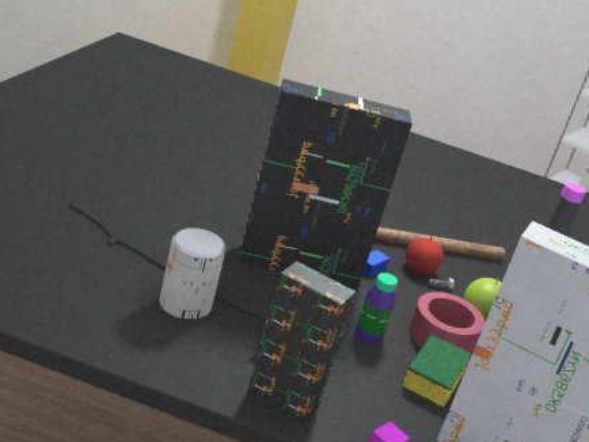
If I drew a straight line from pixel column 437, row 355 to the box at column 300, row 342, how long would it be? No need to be exact. Write numbers in words.
twenty-seven centimetres
How far apart are pixel column 411, row 369 and the sponge at column 436, row 370 in real space, point to point? No need to be exact. Write numbers in words.
four centimetres
What's the camera's distance to the box at column 300, row 342? No need to be exact. Write numbers in words.
one hundred centimetres
please estimate depth for the sponge at column 436, row 370
No need to be exact. Write numbers in words.
one hundred fourteen centimetres
Which is the more faraway one, pixel column 490, row 423 or pixel column 300, row 237?
pixel column 300, row 237
What distance separates pixel column 437, row 355 from the camera? No need to be exact. Write numbers in words.
one hundred seventeen centimetres
is pixel column 10, row 152 more distant from the lens than pixel column 458, row 422
Yes or no?
yes
Does pixel column 411, row 369 lie beyond 50 centimetres of the camera? Yes or no?
yes
